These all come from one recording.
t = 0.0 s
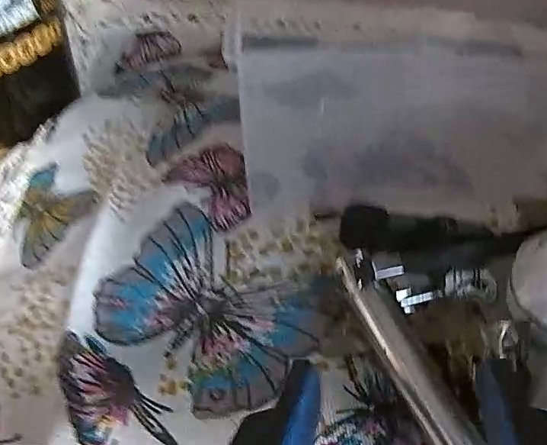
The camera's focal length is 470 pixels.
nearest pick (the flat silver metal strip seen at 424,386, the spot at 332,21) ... the flat silver metal strip seen at 424,386
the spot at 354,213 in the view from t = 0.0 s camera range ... 17.5 centimeters
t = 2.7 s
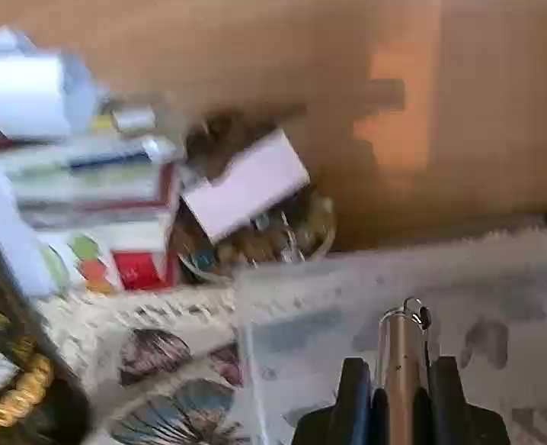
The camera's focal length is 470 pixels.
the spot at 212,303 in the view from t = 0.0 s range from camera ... 16.4 centimeters
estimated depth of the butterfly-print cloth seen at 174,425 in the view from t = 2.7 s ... 22.8 centimeters
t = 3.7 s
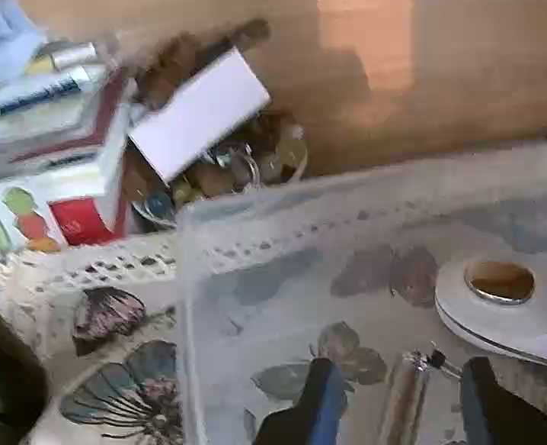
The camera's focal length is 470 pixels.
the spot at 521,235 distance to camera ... 24.4 centimeters
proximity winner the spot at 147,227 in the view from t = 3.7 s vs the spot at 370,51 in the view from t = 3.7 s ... the spot at 147,227 in the view from t = 3.7 s
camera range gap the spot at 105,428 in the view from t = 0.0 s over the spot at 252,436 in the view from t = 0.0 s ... 4.1 centimeters
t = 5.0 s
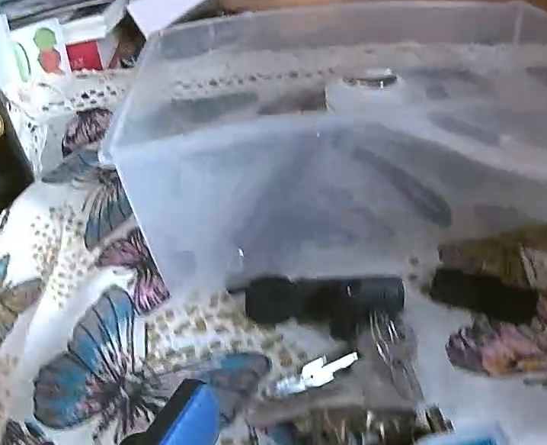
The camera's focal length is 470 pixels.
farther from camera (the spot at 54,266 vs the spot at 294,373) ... the spot at 54,266
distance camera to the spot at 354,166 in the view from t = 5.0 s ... 16.3 centimeters
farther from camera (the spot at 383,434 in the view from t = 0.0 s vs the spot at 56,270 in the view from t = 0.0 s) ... the spot at 56,270 in the view from t = 0.0 s
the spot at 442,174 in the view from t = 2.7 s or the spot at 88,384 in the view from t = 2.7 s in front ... the spot at 88,384 in the view from t = 2.7 s
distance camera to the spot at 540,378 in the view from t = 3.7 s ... 17.1 centimeters
